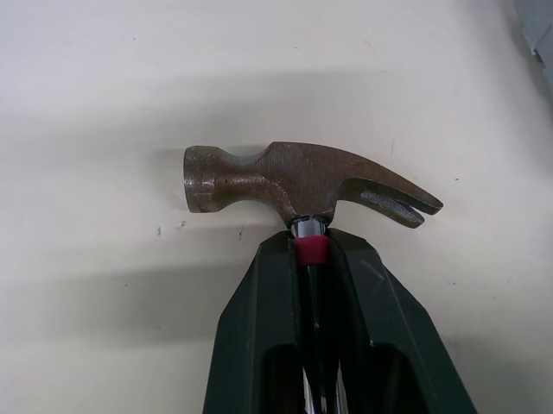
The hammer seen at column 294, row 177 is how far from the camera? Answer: About 9.5 cm.
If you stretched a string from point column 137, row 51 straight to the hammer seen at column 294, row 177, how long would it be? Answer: The distance is about 10.0 cm.
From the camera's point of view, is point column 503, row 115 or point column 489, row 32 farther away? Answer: Point column 489, row 32 is further away.
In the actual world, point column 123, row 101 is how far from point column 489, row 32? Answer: About 16.2 cm, straight-line.
